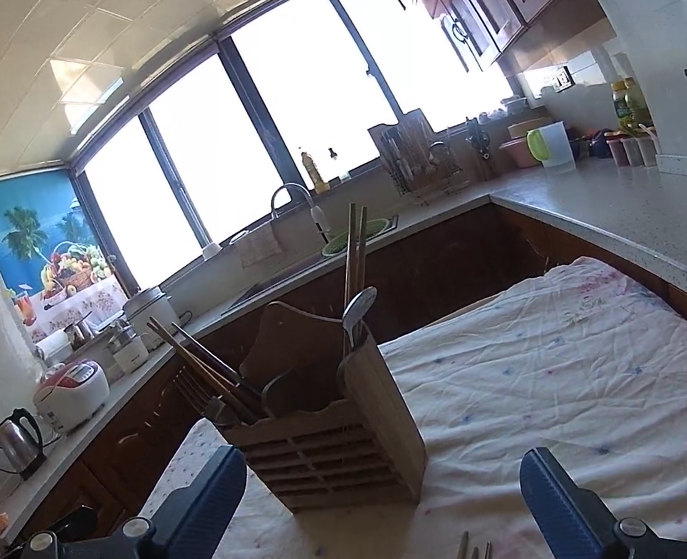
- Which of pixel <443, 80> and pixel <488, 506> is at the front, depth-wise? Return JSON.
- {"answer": "pixel <488, 506>"}
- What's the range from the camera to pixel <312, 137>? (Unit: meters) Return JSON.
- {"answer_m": 1.96}
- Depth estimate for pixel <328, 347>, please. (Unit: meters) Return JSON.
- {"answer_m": 0.31}
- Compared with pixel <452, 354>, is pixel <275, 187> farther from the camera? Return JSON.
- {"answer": true}
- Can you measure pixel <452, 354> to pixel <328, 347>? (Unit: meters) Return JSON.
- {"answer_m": 0.21}
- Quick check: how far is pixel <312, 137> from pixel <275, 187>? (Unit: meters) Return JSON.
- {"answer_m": 0.34}
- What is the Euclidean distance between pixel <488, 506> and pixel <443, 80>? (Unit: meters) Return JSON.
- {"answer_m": 2.02}
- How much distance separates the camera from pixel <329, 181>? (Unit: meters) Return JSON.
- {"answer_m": 1.88}
